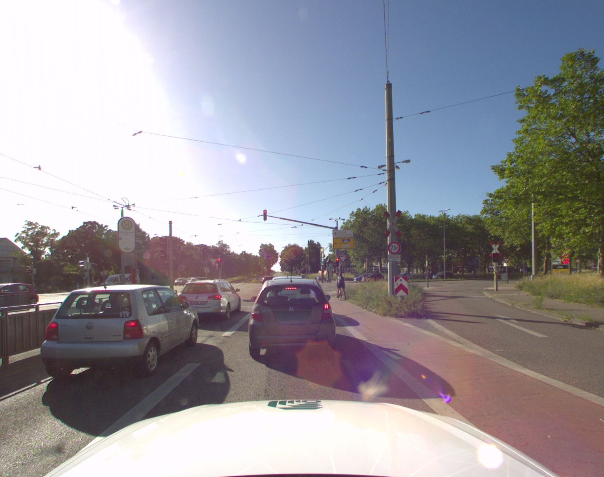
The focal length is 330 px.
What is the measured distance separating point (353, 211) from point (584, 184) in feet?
188

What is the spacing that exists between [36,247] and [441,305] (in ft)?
241

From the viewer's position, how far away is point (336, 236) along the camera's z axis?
100ft

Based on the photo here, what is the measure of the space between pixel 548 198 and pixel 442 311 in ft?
39.7

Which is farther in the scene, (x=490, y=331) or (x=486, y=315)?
(x=486, y=315)

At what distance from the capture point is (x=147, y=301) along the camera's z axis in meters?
5.27

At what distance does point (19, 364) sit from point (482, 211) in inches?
2190

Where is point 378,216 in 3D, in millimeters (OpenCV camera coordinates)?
(17321, -4629, 76559)

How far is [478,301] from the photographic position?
18.2 metres

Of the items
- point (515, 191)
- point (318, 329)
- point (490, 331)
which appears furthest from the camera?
point (515, 191)

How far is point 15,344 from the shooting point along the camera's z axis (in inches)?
219

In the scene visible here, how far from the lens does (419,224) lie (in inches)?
3160

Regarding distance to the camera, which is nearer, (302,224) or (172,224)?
(172,224)

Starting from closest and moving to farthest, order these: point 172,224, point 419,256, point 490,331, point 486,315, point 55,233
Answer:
point 490,331, point 486,315, point 172,224, point 55,233, point 419,256

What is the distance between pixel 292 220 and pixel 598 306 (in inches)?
806

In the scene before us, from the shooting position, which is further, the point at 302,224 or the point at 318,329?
the point at 302,224

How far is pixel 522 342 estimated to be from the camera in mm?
7498

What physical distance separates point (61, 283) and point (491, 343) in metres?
74.9

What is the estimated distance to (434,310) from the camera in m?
14.0

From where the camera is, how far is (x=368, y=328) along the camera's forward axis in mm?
9471

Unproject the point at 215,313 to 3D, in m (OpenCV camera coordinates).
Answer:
(-2.99, 2.56, 10.93)

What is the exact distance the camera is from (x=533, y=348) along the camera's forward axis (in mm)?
6727

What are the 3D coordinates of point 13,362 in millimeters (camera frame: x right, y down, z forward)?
(-5099, 2154, 5352)
